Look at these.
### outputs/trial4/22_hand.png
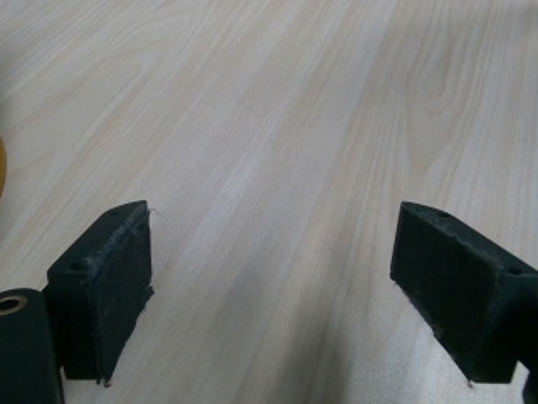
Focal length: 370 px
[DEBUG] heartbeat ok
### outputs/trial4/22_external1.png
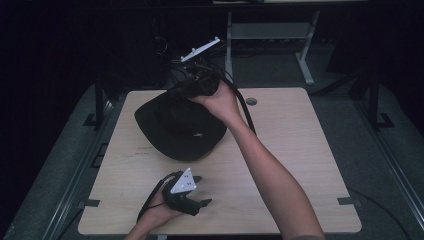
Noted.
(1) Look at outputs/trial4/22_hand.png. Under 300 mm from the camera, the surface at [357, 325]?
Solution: yes
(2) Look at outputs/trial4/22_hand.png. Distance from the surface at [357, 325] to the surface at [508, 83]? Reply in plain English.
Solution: roughly 160 mm
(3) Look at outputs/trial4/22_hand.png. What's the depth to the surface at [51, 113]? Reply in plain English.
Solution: Approximately 191 mm.
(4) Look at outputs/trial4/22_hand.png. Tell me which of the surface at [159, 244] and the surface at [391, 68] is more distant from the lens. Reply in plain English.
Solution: Farther: the surface at [391, 68]
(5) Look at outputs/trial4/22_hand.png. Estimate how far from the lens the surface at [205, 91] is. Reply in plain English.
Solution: It's roughly 200 mm from the lens.
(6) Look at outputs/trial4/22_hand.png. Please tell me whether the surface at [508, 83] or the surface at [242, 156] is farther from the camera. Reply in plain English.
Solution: The farther one is the surface at [508, 83].
